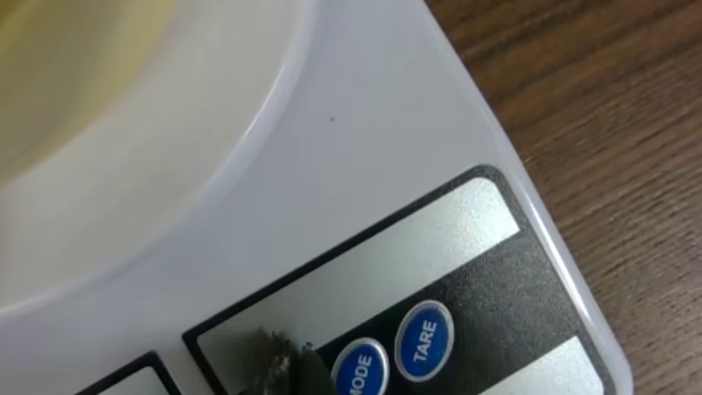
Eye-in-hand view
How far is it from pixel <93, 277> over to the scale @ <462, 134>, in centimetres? about 7.3 centimetres
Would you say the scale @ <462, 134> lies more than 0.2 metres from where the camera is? no
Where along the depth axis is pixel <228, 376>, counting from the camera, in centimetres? about 9.6 centimetres
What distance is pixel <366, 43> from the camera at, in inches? about 4.0 inches
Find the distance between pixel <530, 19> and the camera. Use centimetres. about 13.0 centimetres
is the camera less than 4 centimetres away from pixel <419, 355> no
